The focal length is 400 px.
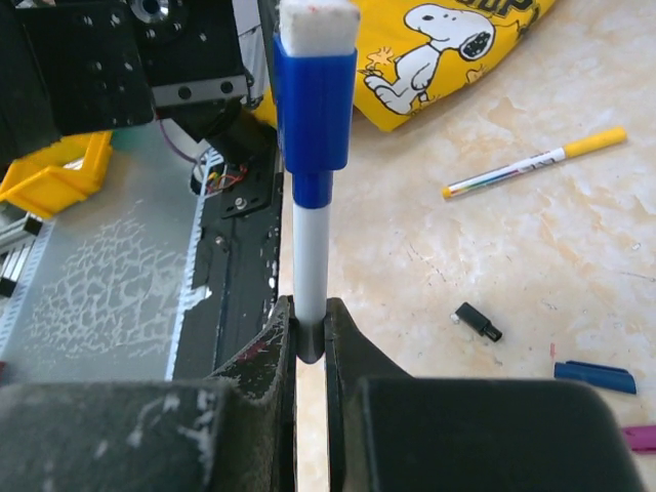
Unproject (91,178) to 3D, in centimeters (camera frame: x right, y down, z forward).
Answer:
(-38.5, -11.5, 64.9)

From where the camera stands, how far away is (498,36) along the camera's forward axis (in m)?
0.378

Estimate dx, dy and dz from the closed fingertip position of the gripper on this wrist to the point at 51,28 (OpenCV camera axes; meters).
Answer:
(-0.106, -0.108, 0.009)

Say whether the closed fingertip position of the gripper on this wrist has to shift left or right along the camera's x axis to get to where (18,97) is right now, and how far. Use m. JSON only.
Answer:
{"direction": "left", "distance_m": 0.099}

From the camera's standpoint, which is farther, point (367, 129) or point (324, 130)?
point (367, 129)

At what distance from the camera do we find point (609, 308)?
0.857 feet

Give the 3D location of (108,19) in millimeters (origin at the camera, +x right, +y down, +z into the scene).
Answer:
(-90, -94, 163)

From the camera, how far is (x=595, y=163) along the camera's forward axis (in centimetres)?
31.0

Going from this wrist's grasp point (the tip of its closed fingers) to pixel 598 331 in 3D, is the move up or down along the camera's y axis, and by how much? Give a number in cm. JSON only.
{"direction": "down", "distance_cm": 3.3}

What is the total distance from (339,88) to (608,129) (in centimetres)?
33.8

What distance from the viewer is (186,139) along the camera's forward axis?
0.618 meters

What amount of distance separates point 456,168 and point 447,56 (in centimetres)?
10.6

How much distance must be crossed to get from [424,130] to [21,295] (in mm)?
657

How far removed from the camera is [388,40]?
1.266 feet

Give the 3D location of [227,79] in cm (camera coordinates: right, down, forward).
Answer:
(-4.9, -8.2, 19.4)

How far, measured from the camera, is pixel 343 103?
73mm

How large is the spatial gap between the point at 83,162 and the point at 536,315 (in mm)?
684

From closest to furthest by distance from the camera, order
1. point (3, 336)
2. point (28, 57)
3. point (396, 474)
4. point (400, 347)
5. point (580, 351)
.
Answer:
point (396, 474) → point (28, 57) → point (580, 351) → point (400, 347) → point (3, 336)

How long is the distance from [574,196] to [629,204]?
0.035 m

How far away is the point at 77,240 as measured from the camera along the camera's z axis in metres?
0.629

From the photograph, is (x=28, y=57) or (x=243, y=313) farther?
(x=243, y=313)

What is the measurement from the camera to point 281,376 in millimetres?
79

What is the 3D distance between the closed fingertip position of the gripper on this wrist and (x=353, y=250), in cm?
23.4

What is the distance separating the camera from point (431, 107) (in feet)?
1.371

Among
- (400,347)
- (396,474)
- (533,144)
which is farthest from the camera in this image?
(533,144)

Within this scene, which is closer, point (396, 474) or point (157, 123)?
point (396, 474)

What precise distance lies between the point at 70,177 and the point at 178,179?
20.8 centimetres
